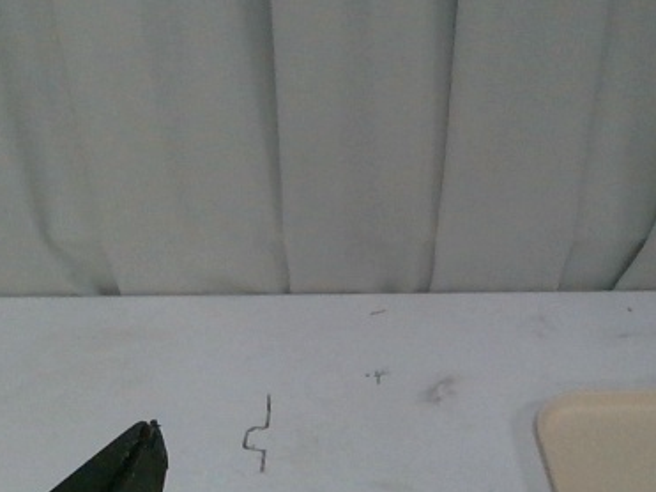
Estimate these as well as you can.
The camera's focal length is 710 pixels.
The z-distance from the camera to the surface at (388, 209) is 55 centimeters.
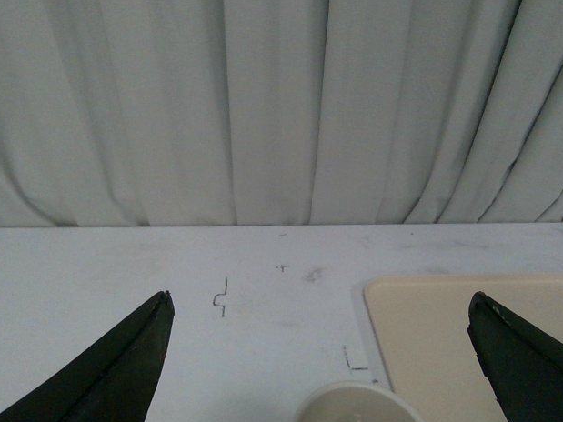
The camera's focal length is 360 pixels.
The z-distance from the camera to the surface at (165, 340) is 10 centimeters.
